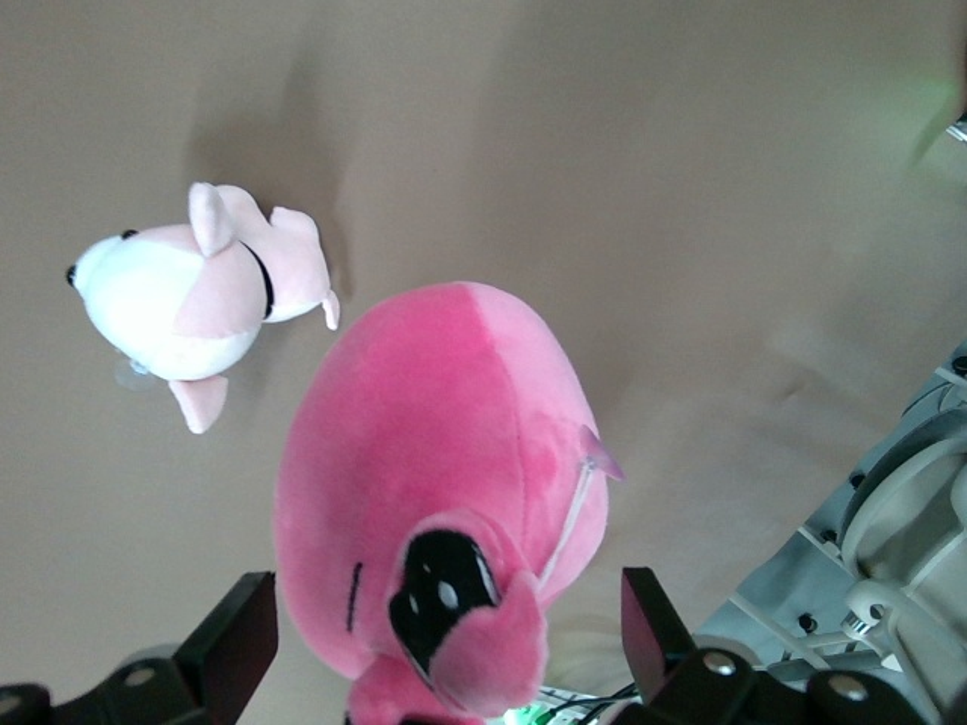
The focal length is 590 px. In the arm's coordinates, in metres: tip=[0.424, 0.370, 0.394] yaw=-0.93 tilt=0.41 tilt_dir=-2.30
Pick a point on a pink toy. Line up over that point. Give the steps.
Pink toy: at (441, 497)
Going straight down, the gripper lands at: (447, 566)
Offset right in the picture: about -0.001 m
Offset up in the picture: about 0.000 m
Picture right, in the arm's axes = (cos(yaw), sin(yaw)) = (cos(-0.93), sin(-0.93)) = (0.598, -0.802)
Picture up, in the arm's axes = (-sin(yaw), cos(yaw)) = (0.802, 0.598)
Move = offset right * picture right + offset up * picture up = -0.001 * (0.598, -0.802) + 0.000 * (0.802, 0.598) = (-0.001, 0.001) m
Target = tip + move = (0.424, 0.370) + (-0.001, 0.001) = (0.423, 0.371) m
Distance to move = sqrt((-0.001)^2 + 0.001^2) = 0.001 m
Lined up before moving (within 0.02 m)? 0.001 < 0.02, so yes
